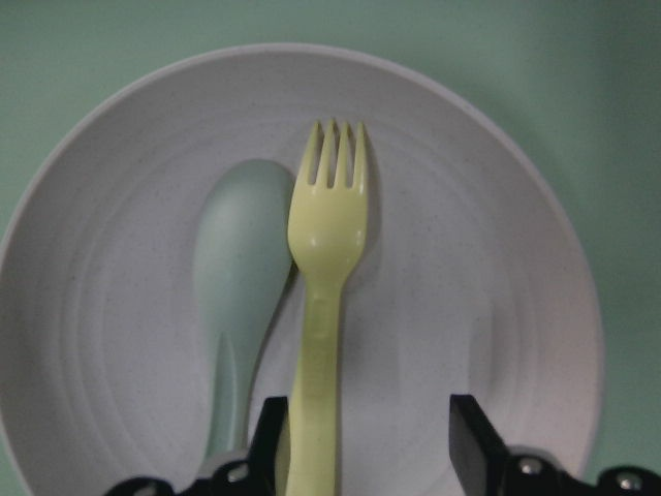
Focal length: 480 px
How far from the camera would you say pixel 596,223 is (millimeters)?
166 mm from the camera.
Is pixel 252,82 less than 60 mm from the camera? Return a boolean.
False
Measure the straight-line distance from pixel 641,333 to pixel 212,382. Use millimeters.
Close to 153 mm.
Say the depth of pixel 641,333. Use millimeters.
Depth: 167 mm.
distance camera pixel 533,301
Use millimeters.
Maybe 158 mm.
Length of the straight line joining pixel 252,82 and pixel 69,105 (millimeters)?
approx 78 mm
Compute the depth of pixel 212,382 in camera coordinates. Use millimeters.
Somewhere near 175 mm.
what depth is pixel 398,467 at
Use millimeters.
The camera is 175 mm from pixel 398,467.
